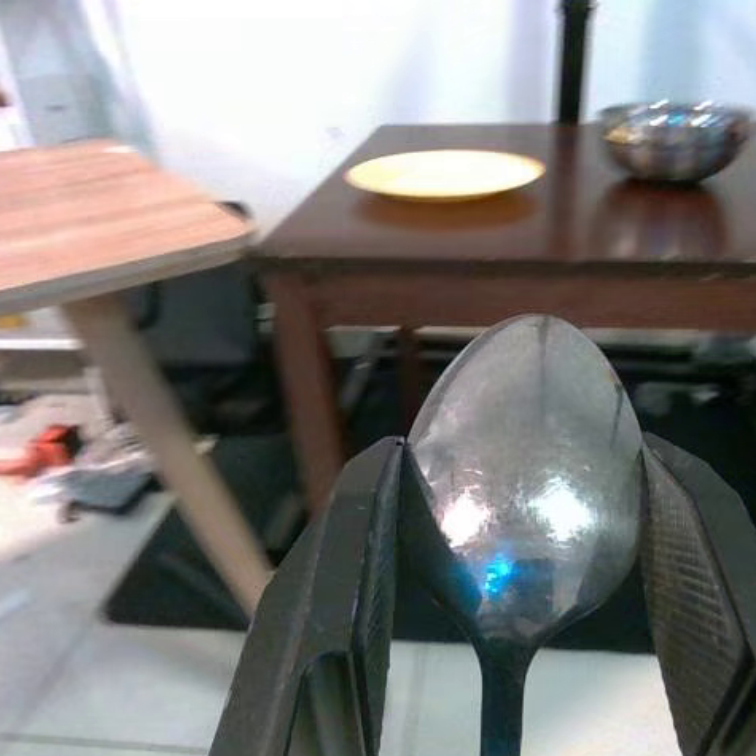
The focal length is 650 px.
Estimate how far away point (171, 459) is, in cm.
66.2
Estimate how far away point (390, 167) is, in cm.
76.7
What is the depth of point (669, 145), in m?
0.635
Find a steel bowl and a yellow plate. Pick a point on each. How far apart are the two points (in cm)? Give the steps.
Steel bowl: pixel (661, 142), depth ≈ 64.1 cm
Yellow plate: pixel (420, 175), depth ≈ 75.5 cm
Difference across the image ≈ 24.3 cm
Depth difference = 75.5 − 64.1 = 11.4 cm
Straight-line distance = √(difference across the image² + depth difference²) = √(24.3² + 11.4²) = 26.8 cm
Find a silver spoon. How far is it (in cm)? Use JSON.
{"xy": [524, 438], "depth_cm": 9.6}
